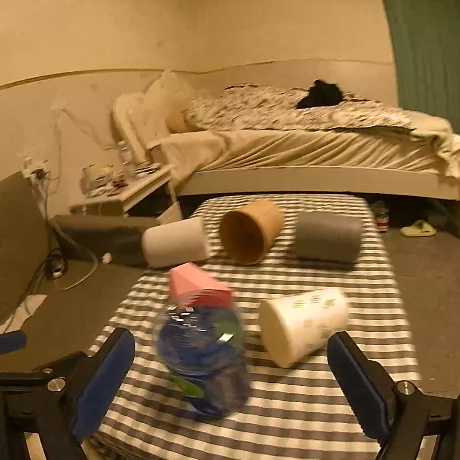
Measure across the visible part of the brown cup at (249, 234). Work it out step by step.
Physical size ≈ 10.5 cm
Edges: (222, 245), (282, 221)
Size in pixels = √((282 − 222)² + (245 − 221)²) = 65 px
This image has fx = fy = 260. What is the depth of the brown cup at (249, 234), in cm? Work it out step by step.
Distance = focal length × physical size / size in pixels = 260 × 10.5 / 65 = 42.0 cm
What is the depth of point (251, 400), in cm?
22.3
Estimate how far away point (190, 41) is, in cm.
203.3
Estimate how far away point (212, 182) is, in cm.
143.2
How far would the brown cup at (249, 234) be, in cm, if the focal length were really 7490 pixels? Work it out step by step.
Distance = focal length × physical size / size in pixels = 7490 × 10.5 / 65 = 1209.9 cm
